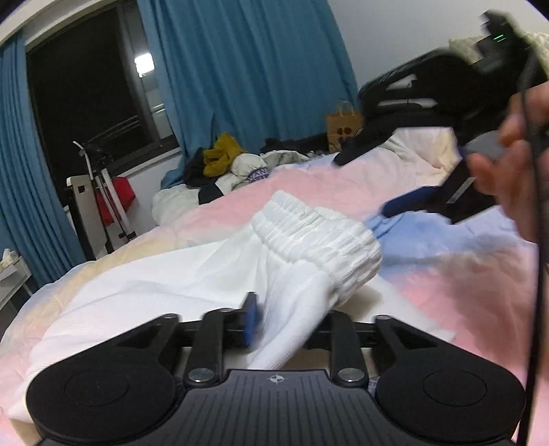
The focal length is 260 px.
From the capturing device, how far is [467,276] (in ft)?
0.736

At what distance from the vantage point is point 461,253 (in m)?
0.258

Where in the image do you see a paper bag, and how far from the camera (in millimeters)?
(343, 126), 1586 millimeters

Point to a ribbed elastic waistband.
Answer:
(316, 236)

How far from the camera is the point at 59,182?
1.362 m

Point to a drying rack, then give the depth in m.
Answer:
[103,191], 1.215 m

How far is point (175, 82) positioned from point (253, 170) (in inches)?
33.90

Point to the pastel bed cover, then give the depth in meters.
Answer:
(463, 292), 0.209 meters

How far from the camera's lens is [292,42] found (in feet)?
5.020

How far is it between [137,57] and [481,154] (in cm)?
213.8

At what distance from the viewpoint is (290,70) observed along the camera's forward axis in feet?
5.274

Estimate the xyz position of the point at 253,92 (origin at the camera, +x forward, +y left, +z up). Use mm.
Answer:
(1561, 169, 1010)

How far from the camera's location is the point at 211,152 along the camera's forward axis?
1294mm

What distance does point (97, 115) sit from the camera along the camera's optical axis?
1.386 meters

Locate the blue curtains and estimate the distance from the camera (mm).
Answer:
[247,69], 1510 mm

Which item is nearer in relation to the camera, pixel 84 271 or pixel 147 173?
pixel 84 271

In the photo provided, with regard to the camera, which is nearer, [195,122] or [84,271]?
[84,271]

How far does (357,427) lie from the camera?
0.143 ft

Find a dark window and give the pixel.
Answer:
(89, 96)

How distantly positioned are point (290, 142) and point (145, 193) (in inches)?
40.00

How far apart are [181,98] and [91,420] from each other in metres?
1.713

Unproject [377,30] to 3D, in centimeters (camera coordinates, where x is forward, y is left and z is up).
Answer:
(131.5, -72.5, 153.0)

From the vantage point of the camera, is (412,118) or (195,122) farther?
(195,122)
